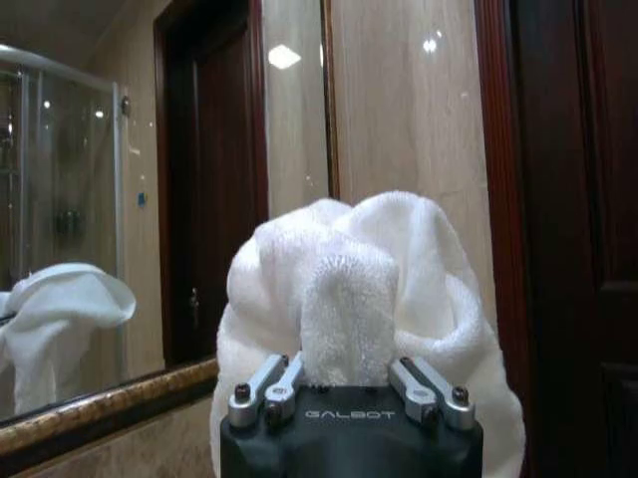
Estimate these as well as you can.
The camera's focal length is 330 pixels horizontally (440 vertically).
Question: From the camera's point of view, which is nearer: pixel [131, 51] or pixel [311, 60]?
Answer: In the comparison between pixel [131, 51] and pixel [311, 60], the closer to the camera is pixel [311, 60].

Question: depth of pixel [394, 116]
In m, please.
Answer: Measured from the camera, pixel [394, 116] is 0.934 m away.

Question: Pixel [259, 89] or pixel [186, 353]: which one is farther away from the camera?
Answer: Seen from the camera, of pixel [259, 89] and pixel [186, 353] the further one is pixel [186, 353].

